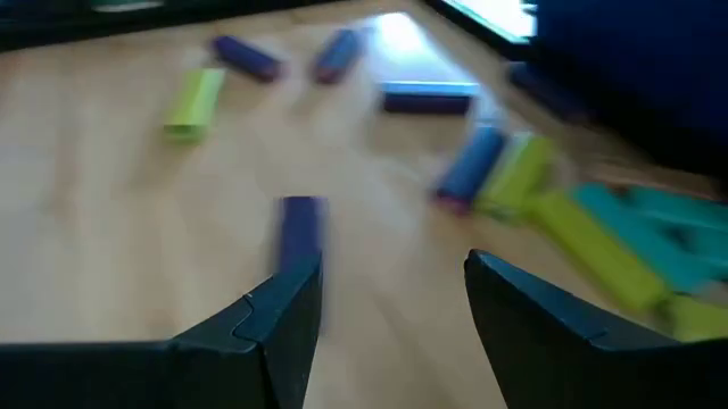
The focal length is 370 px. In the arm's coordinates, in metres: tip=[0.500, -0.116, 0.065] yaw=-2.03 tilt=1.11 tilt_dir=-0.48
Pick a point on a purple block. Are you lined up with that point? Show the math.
Purple block: at (300, 223)
Spot straight below the gripper: (379, 358)
Gap right in the picture ≈ -0.041 m
Gap up in the picture ≈ 0.065 m
Picture right, in the arm's axes = (cos(yaw), sin(yaw)) = (cos(-2.03), sin(-2.03)) = (-0.443, -0.896)
Picture up, in the arm's axes = (-sin(yaw), cos(yaw)) = (0.896, -0.443)
Move = gap right × picture right + gap up × picture up = -0.041 × (-0.443, -0.896) + 0.065 × (0.896, -0.443) = (0.076, 0.008) m
Target = tip + move = (0.500, -0.116) + (0.076, 0.008) = (0.576, -0.108) m
Length of the move = √(0.076² + 0.008²) = 0.076 m
Lined up (within 0.02 m)? 0.076 ≥ 0.02, so no
